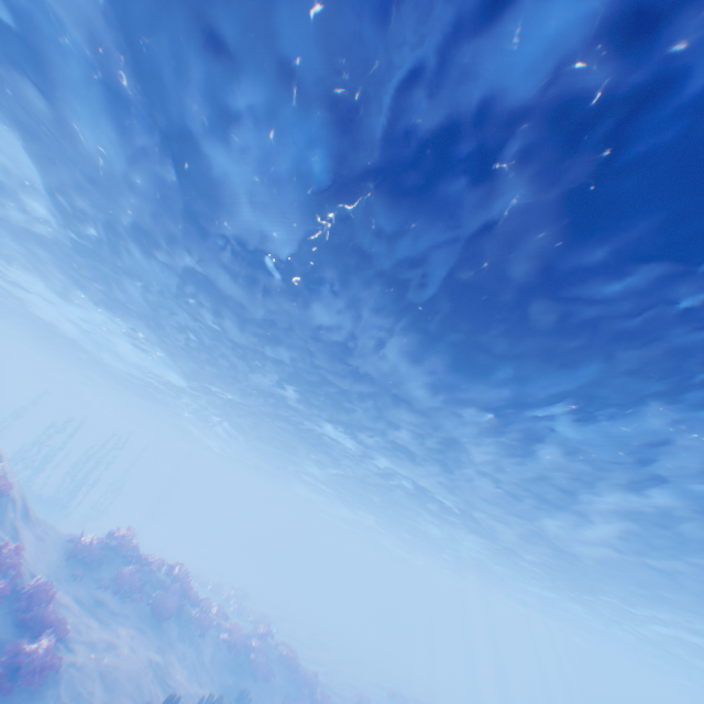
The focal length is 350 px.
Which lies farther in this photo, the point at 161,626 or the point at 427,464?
the point at 427,464

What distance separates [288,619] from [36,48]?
44.5 metres

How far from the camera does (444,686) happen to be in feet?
146

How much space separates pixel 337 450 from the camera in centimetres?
2623

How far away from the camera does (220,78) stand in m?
7.40

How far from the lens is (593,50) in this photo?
4.91 meters

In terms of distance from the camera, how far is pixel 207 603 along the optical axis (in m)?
18.3

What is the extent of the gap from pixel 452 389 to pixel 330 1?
11.2 meters

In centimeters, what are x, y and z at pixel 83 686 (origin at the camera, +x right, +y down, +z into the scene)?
(-735, 915, 962)

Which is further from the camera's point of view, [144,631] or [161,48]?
[144,631]

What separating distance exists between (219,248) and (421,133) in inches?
319

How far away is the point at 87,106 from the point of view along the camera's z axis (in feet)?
31.2

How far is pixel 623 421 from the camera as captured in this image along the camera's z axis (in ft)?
35.3

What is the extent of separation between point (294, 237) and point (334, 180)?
248 centimetres

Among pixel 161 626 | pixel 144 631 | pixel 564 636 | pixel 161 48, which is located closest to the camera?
pixel 161 48

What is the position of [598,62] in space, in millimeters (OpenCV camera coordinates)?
(3494, -4101, 4980)

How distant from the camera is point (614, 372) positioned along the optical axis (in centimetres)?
936

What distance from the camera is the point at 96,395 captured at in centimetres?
6012

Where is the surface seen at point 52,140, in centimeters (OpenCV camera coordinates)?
(-957, -676, 1124)

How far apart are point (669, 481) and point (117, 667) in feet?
62.5

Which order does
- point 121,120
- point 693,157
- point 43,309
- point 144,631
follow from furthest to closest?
point 43,309 → point 144,631 → point 121,120 → point 693,157

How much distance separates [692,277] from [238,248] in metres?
11.6

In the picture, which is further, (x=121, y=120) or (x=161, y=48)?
(x=121, y=120)
